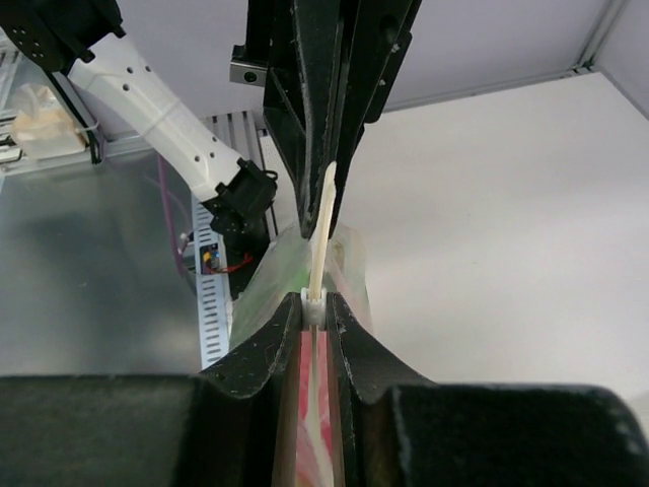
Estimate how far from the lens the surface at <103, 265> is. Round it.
It's 61 cm away.
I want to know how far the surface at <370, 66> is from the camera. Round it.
It's about 15 cm away.
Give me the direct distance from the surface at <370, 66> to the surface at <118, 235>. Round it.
61 cm
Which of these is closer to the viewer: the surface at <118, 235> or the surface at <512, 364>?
The surface at <512, 364> is closer.
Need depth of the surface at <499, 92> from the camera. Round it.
79 cm.
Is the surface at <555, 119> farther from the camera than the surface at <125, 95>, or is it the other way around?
The surface at <555, 119> is the more distant one.
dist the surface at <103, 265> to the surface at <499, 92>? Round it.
Estimated: 79 cm.
